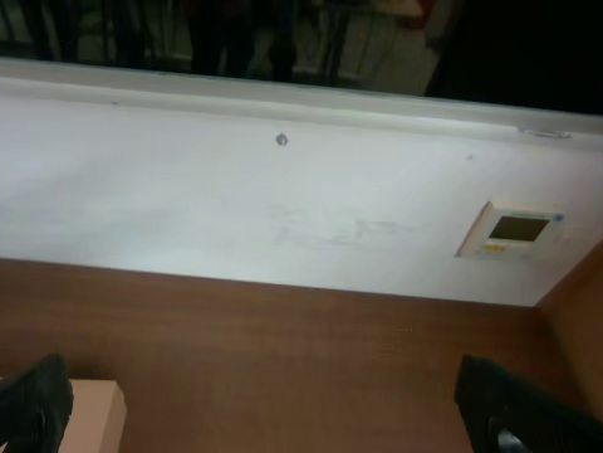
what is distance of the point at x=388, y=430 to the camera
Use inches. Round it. 26 inches
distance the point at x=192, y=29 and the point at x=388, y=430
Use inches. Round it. 26 inches
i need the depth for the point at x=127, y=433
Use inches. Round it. 23 inches
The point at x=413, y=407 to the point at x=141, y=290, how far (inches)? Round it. 21 inches
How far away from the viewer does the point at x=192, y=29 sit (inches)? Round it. 21 inches
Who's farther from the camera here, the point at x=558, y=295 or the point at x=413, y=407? the point at x=558, y=295
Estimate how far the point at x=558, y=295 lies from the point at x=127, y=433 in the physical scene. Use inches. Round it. 32 inches
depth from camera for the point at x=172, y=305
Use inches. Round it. 29 inches
